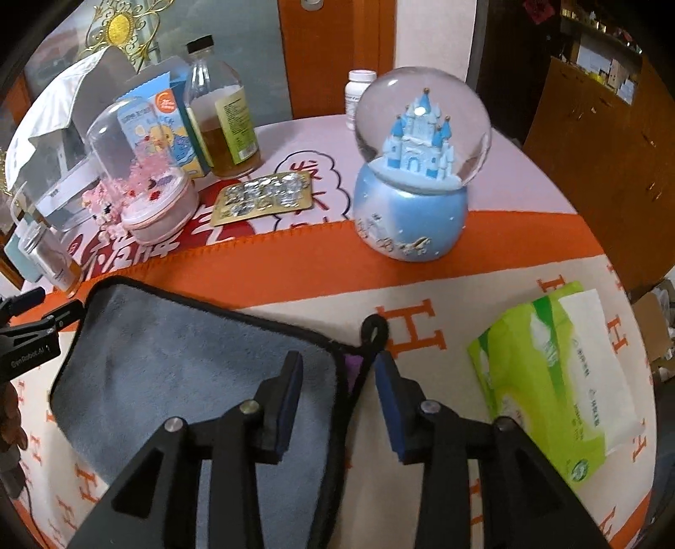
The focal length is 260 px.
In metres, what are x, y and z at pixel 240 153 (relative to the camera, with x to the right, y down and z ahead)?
(-0.123, -0.170, 0.273)

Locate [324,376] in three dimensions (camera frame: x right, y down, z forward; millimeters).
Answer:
(-9, 54, 156)

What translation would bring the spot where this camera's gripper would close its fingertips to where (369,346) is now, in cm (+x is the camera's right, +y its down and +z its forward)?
(2.1, 0.3, 5.0)

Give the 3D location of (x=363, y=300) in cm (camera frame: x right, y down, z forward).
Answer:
(2.0, 0.8, 20.4)

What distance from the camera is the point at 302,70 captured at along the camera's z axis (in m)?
0.333

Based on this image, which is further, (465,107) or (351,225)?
(351,225)

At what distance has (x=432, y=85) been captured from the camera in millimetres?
125

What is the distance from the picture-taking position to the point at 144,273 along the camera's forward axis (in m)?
0.227

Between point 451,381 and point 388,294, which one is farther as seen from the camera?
point 388,294

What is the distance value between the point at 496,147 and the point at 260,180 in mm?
407

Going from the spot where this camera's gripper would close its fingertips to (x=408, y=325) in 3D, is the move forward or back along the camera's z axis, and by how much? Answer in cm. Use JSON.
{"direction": "forward", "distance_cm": 6.2}

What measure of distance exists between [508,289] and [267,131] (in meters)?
0.429

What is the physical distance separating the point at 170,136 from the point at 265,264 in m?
0.247

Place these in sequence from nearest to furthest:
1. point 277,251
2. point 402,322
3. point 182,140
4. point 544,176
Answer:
point 402,322 → point 277,251 → point 182,140 → point 544,176

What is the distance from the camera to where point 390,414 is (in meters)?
0.086

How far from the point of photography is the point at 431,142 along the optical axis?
150 mm

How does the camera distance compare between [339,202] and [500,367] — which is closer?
[500,367]

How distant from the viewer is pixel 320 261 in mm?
225

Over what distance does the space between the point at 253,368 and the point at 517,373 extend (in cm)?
17.0

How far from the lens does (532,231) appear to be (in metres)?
0.241

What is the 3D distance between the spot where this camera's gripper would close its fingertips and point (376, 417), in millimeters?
62

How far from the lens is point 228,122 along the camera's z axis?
231 millimetres

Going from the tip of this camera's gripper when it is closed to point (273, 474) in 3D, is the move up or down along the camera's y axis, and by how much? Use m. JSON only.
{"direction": "down", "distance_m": 0.079}

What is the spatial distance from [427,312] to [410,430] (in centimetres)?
13.7

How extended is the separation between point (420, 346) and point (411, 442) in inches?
4.78

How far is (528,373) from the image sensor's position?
0.362ft

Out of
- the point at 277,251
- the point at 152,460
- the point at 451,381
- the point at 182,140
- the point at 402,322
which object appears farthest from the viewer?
the point at 182,140
